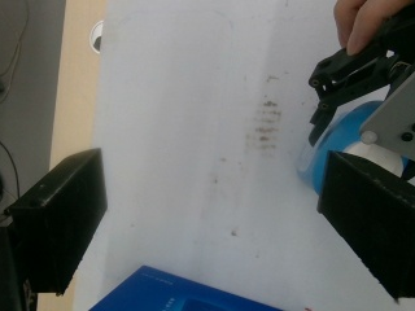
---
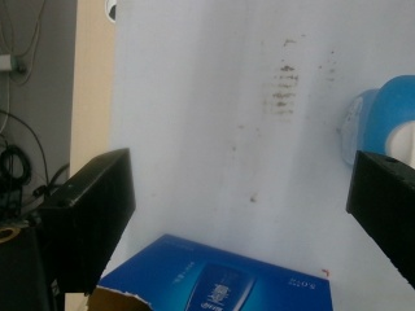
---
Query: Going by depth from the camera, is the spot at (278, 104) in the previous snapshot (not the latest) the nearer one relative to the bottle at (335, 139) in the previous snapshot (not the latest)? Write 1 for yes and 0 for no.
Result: 0
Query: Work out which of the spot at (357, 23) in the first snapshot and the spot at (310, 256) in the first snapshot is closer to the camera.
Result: spot at (357, 23) in the first snapshot
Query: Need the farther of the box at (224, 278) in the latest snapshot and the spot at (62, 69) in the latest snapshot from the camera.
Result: spot at (62, 69) in the latest snapshot
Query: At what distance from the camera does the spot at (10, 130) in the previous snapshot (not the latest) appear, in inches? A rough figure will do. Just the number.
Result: 51
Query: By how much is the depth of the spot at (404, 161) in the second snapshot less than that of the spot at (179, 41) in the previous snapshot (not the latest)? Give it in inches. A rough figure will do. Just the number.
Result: 9
